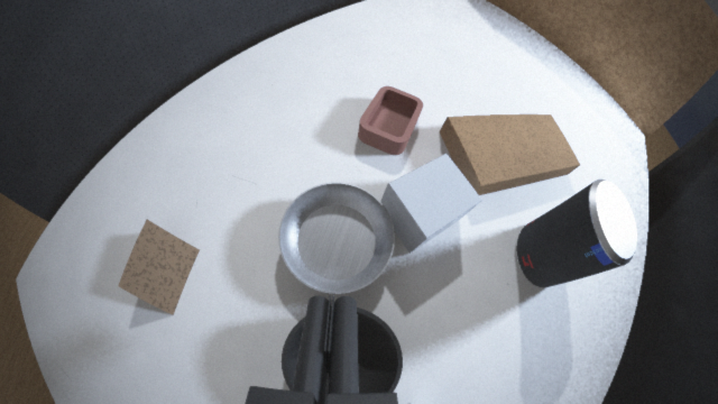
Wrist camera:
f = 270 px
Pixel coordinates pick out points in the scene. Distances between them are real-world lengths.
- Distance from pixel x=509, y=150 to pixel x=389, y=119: 13.8cm
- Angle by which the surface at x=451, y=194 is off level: 0°
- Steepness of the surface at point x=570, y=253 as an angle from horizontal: 90°
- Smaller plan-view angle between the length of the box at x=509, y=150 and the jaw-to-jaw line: 13°
